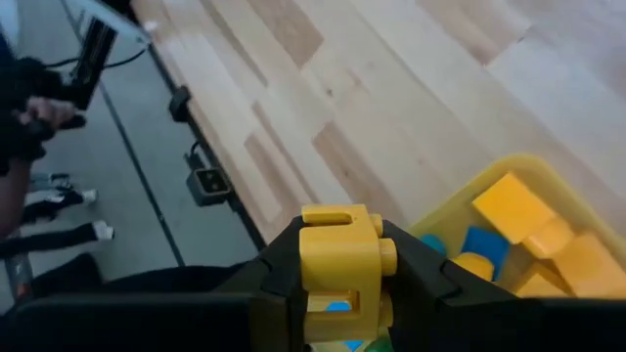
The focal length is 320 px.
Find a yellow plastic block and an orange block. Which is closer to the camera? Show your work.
Yellow plastic block: pixel (514, 209), depth: about 20.9 cm
Orange block: pixel (542, 284), depth: about 23.4 cm
Depths: 20.9 < 23.4
Closer to the camera: yellow plastic block
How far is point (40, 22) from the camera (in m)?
3.107
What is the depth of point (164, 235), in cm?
213.9
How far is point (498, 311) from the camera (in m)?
0.044
